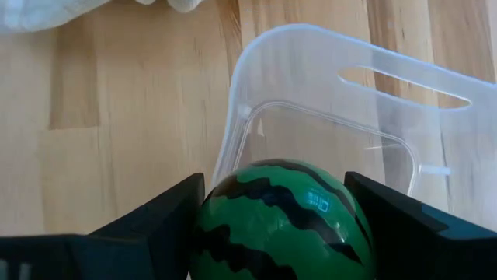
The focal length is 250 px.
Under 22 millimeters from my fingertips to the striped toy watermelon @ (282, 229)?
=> No.
